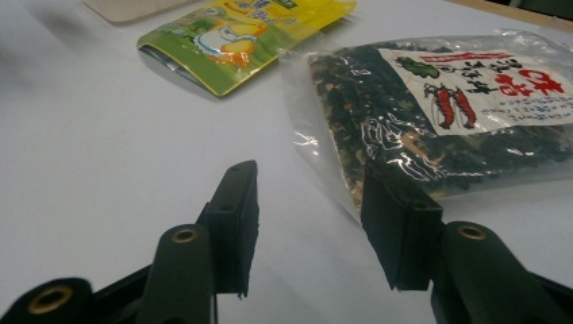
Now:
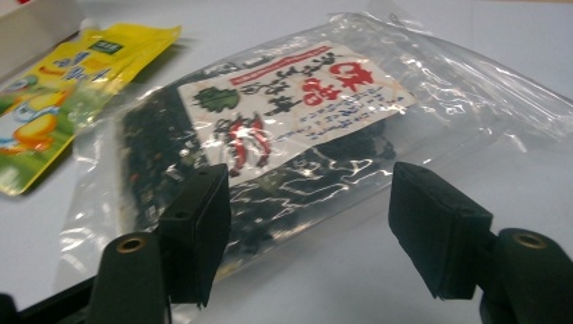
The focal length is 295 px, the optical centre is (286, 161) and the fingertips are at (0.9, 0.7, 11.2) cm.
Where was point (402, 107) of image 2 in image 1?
out of view
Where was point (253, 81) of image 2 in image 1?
[444, 63]
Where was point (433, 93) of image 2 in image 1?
out of view
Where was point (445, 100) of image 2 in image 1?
out of view
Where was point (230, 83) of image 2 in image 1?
[421, 59]
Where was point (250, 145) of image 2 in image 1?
[457, 109]
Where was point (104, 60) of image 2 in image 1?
[282, 11]
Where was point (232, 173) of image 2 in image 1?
[443, 125]
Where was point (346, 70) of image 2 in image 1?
[536, 77]
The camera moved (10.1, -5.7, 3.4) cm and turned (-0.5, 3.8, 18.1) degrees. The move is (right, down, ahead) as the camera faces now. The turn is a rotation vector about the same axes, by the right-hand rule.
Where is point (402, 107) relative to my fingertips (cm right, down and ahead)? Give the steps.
In image 1: out of view, so can't triangulate
Depth by eye: about 16.3 cm
Right of the camera = (x - centre x) * depth / focal length = (402 - 286) * 16.3 / 295 = 6.4 cm
Down from the camera = (y - centre y) * depth / focal length = (107 - 161) * 16.3 / 295 = -3.0 cm
Offset = (right, down, depth) - fingertips = (6.4, -3.0, 16.3) - (0.9, 0.7, 11.2) = (5.5, -3.7, 5.1) cm
Between the fingers? no
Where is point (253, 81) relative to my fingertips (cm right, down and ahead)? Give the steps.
In image 1: (444, 63)
Lens distortion: small
Without the rotation = (444, 63) rotated by (0.5, -3.8, -18.1) degrees = (383, 23)
Shift in x = 383 - 253 = 130 px
Pixels from centre = 383 - 286 = 97 px
Depth = (focal length * move right - pixels from centre * move ahead) / shift = (295 * 10.1 - 97 * 3.4) / 130 = (2979.5 - 329.8) / 130 = 2649.7 / 130 = 20.4 cm
Right of the camera = (x - centre x) * depth / focal length = (253 - 286) * 20.4 / 295 = -2.3 cm
Down from the camera = (y - centre y) * depth / focal length = (81 - 161) * 20.4 / 295 = -5.5 cm
Offset = (right, down, depth) - fingertips = (-2.3, -5.5, 20.4) - (0.9, 0.7, 11.2) = (-3.2, -6.2, 9.2) cm
Between the fingers? no
